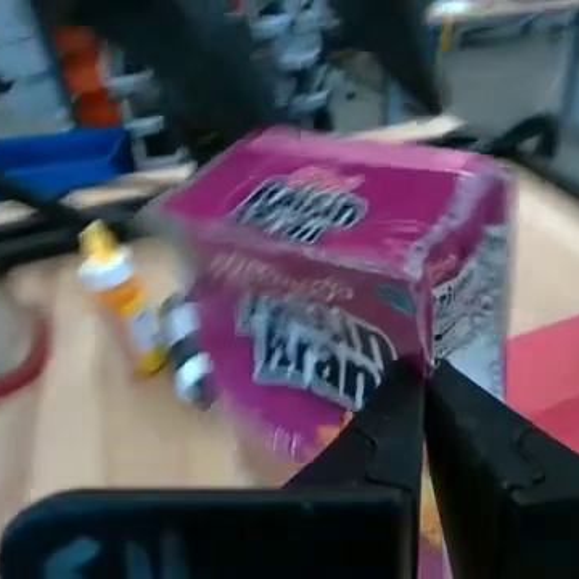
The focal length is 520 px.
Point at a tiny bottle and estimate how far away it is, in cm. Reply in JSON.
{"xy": [110, 279], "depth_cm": 34.1}
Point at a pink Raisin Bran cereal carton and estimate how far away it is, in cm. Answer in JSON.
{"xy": [344, 232], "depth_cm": 9.9}
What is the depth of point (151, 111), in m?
1.952
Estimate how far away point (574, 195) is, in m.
0.579
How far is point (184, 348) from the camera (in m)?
0.370
